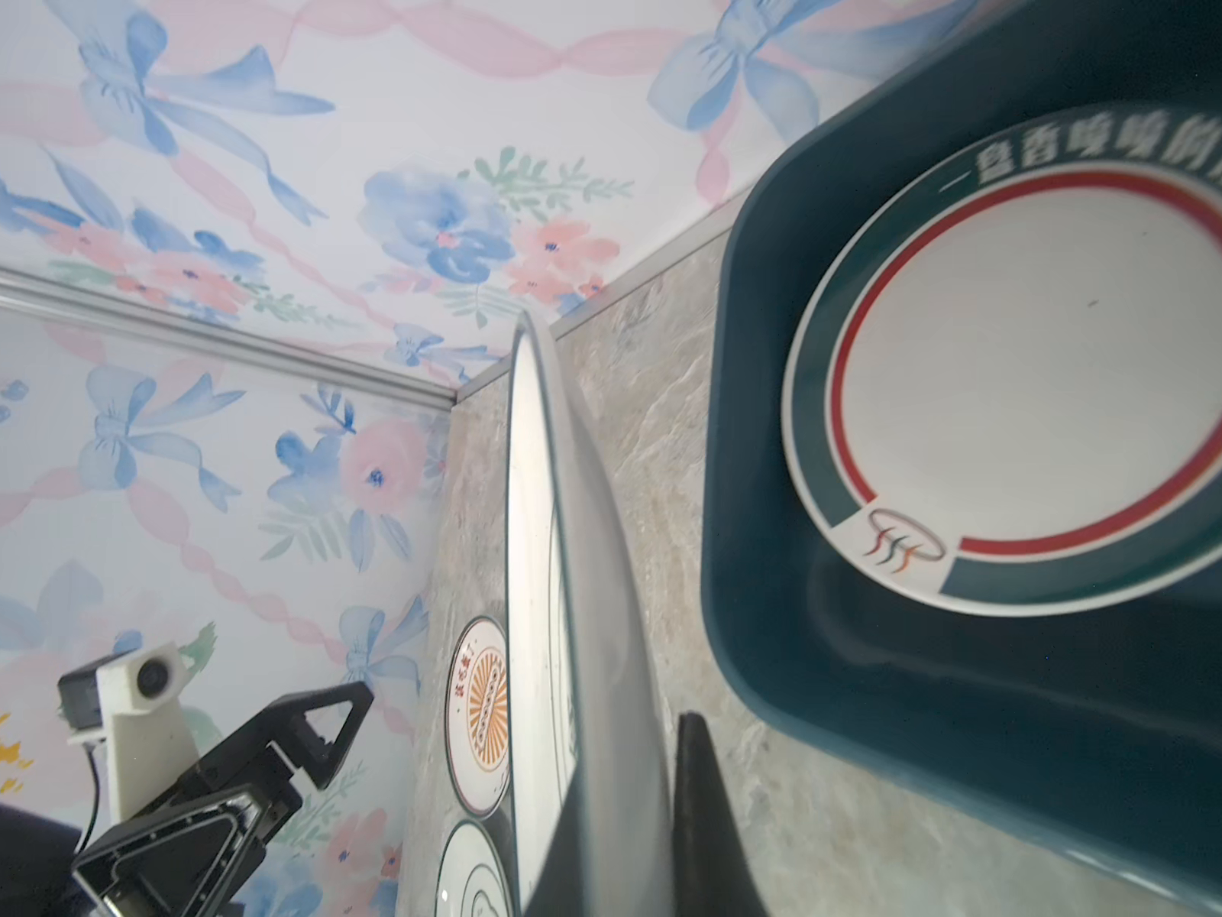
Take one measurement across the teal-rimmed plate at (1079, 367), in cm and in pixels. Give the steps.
Real span ≈ 16.9 cm
Opposite edges: (982, 140), (1177, 578)
Span in the image = sqrt((1177 - 982)^2 + (578 - 140)^2) = 479 px
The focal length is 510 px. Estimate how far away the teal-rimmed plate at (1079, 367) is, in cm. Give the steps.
Depth = focal length * real span / span in the image = 510 * 16.9 / 479 = 18.0 cm
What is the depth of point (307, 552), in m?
0.735
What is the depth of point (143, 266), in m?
0.566
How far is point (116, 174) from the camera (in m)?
0.437
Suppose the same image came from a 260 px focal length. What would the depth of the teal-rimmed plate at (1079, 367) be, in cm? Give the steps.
Depth = focal length * real span / span in the image = 260 * 16.9 / 479 = 9.2 cm
